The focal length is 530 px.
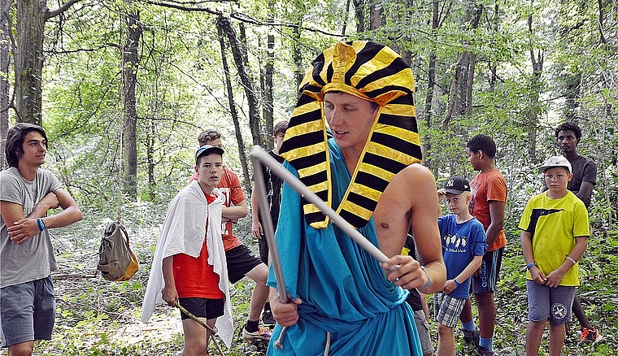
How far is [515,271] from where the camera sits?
7852 millimetres

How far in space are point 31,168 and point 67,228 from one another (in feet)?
19.6

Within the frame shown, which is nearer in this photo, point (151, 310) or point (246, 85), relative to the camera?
point (151, 310)

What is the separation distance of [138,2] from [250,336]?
5896 mm

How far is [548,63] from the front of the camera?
1934 centimetres

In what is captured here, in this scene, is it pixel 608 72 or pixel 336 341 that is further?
pixel 608 72

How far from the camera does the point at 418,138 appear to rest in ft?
7.16

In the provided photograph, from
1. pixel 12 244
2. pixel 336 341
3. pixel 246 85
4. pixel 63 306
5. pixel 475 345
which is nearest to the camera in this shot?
pixel 336 341

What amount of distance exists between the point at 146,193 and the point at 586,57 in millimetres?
10458

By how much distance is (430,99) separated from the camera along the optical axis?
44.1ft

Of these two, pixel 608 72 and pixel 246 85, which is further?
pixel 246 85

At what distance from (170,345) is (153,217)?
5.42 meters

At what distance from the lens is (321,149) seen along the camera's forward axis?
7.16 feet

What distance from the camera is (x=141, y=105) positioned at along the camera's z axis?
475 inches

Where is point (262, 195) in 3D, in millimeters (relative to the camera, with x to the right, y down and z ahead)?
(-155, 58, 1762)

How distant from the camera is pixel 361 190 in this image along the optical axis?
209 cm

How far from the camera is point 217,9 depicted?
32.2ft

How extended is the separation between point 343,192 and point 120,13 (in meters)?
6.70

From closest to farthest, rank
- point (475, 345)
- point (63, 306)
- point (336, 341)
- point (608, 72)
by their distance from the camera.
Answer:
point (336, 341), point (475, 345), point (63, 306), point (608, 72)

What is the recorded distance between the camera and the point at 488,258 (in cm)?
522

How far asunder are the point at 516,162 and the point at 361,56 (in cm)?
989

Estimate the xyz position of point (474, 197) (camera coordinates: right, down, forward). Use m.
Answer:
(1.69, 0.20, 5.43)

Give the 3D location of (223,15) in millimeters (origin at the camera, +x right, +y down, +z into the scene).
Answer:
(-1607, -3039, 9961)
